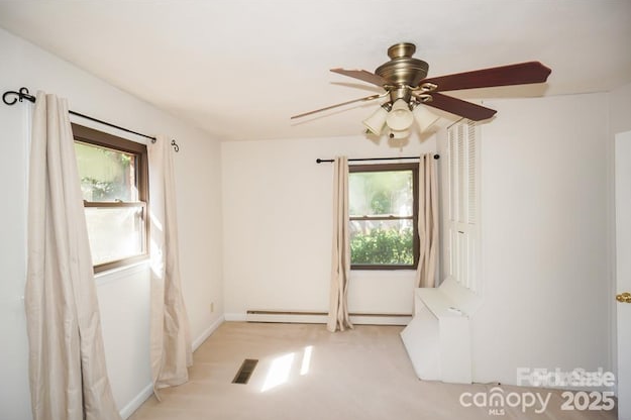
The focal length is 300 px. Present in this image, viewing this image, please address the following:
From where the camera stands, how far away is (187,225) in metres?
3.29

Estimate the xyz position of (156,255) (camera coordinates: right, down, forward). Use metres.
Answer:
(-1.35, 0.39, 2.54)

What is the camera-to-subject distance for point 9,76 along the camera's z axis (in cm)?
155

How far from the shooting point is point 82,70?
77.4 inches

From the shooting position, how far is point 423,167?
12.3 ft

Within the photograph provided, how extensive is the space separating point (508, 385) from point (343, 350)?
5.02ft

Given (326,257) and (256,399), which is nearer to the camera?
(256,399)

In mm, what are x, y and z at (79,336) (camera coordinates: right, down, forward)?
(-1372, 736, 1727)

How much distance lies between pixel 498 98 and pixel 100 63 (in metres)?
3.00

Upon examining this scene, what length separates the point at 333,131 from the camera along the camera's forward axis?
12.3ft

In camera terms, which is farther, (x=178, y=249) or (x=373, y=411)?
(x=178, y=249)

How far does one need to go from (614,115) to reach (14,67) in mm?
4081

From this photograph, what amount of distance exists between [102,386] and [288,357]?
67.9 inches

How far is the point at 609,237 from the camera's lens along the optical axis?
8.05ft

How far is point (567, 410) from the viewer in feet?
7.46

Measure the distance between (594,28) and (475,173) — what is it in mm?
1298

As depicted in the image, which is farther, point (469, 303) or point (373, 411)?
point (469, 303)

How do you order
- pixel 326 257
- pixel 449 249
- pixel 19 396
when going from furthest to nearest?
pixel 326 257 → pixel 449 249 → pixel 19 396

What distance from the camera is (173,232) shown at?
267 centimetres

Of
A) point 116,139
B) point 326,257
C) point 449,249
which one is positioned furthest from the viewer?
point 326,257

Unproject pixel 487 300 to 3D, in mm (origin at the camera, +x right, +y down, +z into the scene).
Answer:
(1498, 789, 2605)

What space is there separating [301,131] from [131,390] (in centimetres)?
306

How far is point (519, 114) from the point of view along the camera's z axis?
2.54 meters
